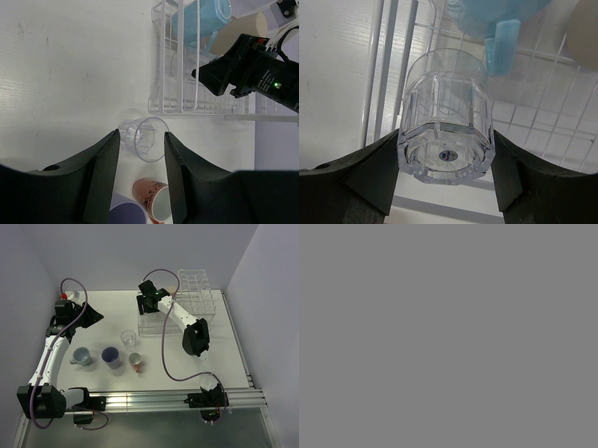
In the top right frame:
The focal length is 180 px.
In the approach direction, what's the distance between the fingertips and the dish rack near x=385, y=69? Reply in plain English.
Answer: Around 0.120 m to go.
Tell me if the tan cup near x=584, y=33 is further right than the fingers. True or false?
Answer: True.
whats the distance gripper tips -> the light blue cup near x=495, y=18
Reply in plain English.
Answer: 0.089 m, roughly.
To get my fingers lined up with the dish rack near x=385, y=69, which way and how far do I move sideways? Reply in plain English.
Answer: Should be 0.085 m left.
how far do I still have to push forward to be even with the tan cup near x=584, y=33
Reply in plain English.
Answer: The tan cup near x=584, y=33 is 0.082 m ahead.
